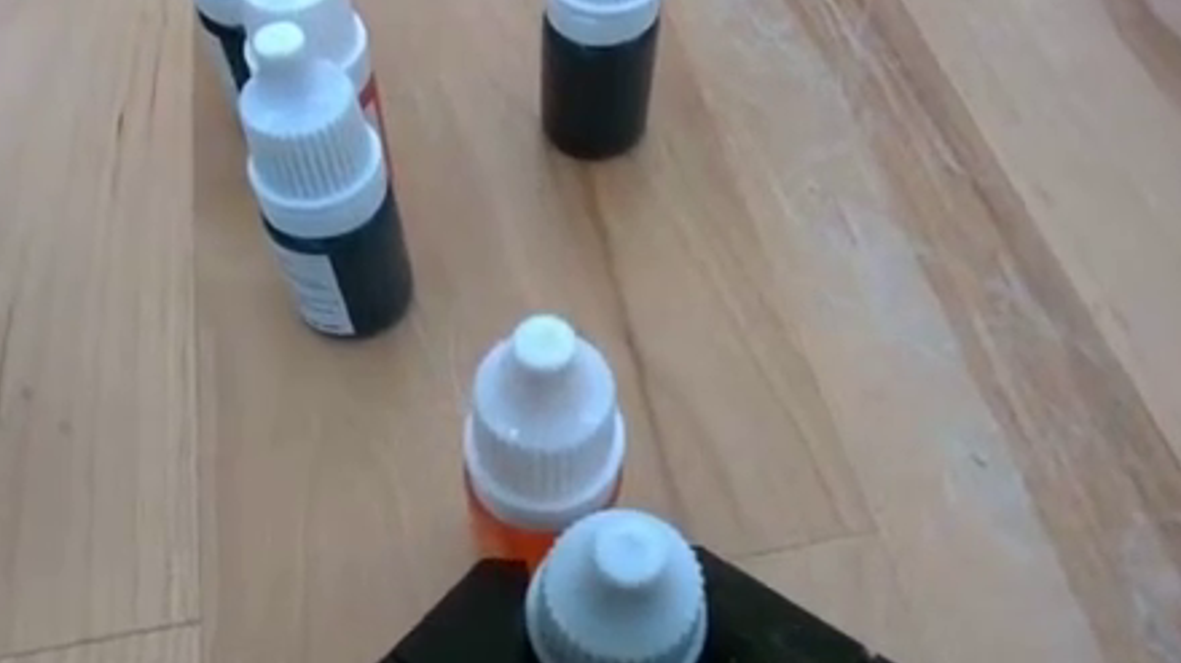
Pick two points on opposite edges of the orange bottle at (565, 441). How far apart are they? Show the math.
True span ≈ 1.6 cm
Edges: (465, 441), (624, 441)
Apparent span = 624 − 465 = 159 px
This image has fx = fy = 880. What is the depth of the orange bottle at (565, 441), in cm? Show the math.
Distance = focal length × true span / apparent span = 880 × 1.6 / 159 = 8.9 cm
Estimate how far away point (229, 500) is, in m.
0.126
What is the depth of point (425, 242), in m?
0.147
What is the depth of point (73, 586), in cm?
12.0
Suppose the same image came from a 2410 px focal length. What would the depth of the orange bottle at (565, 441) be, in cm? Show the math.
Distance = focal length × true span / apparent span = 2410 × 1.6 / 159 = 24.3 cm
